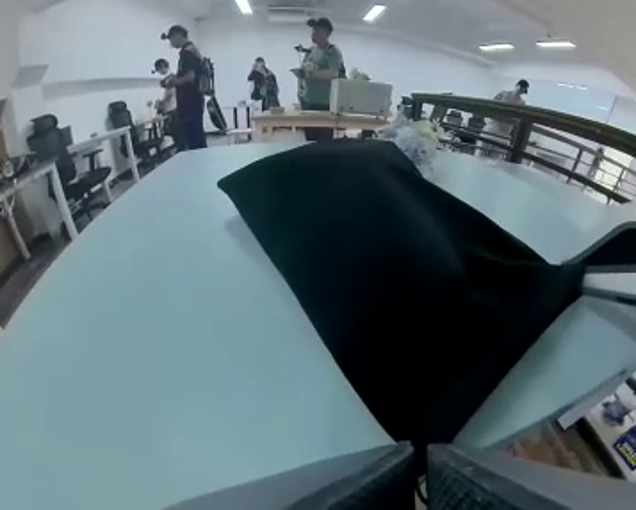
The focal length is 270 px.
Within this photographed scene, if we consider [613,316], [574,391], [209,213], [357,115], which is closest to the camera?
[574,391]

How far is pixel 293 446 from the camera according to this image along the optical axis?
3.91 inches

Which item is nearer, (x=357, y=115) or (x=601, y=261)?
(x=601, y=261)

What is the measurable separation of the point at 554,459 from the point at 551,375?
0.953 meters

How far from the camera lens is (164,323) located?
0.173m

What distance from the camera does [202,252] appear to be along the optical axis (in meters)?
0.246

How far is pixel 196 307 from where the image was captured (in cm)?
18.3

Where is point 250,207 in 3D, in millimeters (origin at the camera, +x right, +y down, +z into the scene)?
(-69, -48, 290)

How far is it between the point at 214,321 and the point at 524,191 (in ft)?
2.003

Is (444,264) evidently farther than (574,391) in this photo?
Yes

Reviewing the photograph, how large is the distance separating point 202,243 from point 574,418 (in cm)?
115.7

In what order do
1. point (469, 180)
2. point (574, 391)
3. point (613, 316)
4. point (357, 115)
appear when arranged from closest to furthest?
point (574, 391) → point (613, 316) → point (469, 180) → point (357, 115)

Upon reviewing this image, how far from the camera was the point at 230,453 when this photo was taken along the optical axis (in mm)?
99

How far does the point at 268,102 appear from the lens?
182.82 inches

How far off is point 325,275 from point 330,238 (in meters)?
0.040

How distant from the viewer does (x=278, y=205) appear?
272 mm

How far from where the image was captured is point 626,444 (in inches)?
13.17

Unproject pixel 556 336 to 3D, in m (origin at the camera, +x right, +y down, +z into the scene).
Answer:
(0.162, 0.051, 0.130)

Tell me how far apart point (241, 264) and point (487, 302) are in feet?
0.620

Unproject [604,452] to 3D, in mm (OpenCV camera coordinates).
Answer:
(942, 658, 400)

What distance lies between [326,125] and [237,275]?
196.3cm

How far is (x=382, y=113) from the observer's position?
202.9cm

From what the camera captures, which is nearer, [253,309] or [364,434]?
[364,434]
